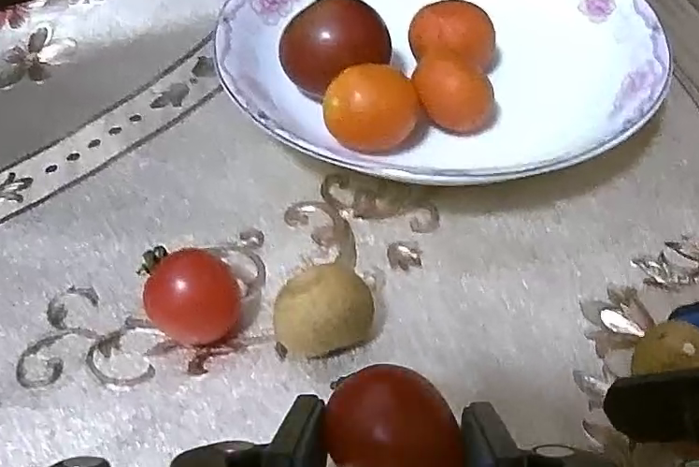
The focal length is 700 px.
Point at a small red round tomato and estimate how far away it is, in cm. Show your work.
Pixel: (193, 303)
Edge pixels: (142, 297), (240, 297)
Size in pixels = 240 - 142 = 98 px
True size ~ 3.0 cm
Distance = focal length * true size / size in pixels = 700 * 3.0 / 98 = 21.4 cm
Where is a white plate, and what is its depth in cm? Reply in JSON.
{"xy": [577, 75], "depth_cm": 28.3}
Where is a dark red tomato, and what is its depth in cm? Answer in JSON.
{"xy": [391, 430], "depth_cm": 13.6}
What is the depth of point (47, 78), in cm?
29.5
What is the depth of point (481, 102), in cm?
25.0
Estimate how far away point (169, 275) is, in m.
0.20
